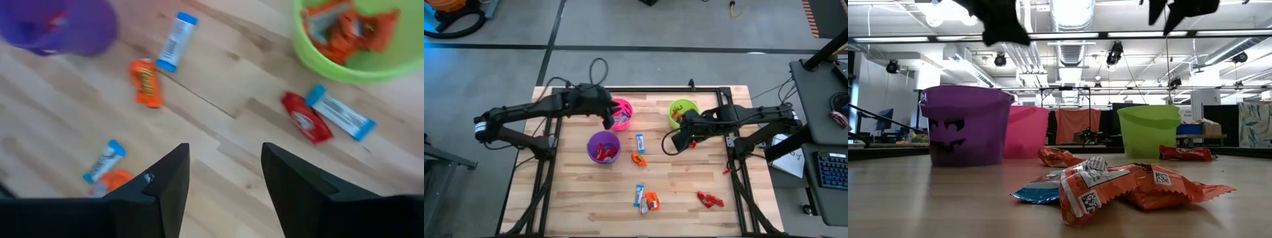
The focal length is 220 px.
Q: Tell me the along-axis distance from the gripper's tips to the blue bar near (337, 113).
A: Looks like 19 cm.
Q: how do i move the hand so it points straight at the green cup near (351, 33), left/right and up/down
A: 16 cm to the right and 6 cm up to line up with the green cup near (351, 33).
Q: For alignment with the red sweet near (305, 117), would you move the gripper left or right?
A: Right.
Q: How far do the fingertips need to slide left or right to match up with the blue bar near (337, 113)?
A: Around 17 cm to the right.
Q: Is the gripper going to be short of the green cup near (351, 33) even after moving 39 cm in the direction it points?
A: no
